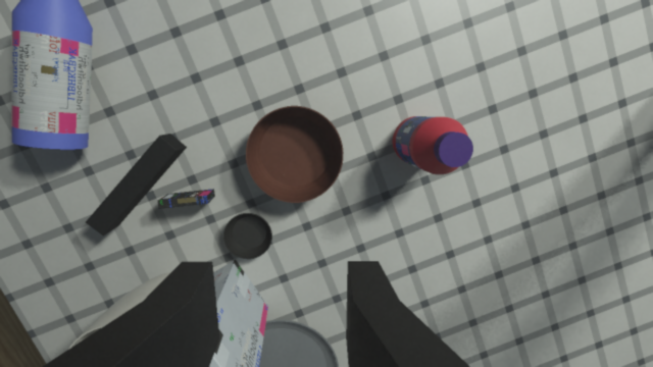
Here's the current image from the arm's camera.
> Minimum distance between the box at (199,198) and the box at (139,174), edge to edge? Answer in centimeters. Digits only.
1.7
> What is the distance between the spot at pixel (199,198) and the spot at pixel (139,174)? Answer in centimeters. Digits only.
6.3
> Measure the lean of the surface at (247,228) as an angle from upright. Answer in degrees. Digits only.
90
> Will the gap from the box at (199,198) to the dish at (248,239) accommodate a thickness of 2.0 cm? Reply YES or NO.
YES
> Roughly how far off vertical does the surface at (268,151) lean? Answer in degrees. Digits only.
90
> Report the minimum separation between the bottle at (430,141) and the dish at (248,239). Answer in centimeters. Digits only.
16.4
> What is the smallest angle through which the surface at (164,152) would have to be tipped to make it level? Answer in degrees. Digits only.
1
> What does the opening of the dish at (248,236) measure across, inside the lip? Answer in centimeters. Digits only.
5.2
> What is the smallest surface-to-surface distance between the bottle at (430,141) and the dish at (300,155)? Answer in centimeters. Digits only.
6.1
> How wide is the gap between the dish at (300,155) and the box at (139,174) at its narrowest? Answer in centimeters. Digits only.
6.8
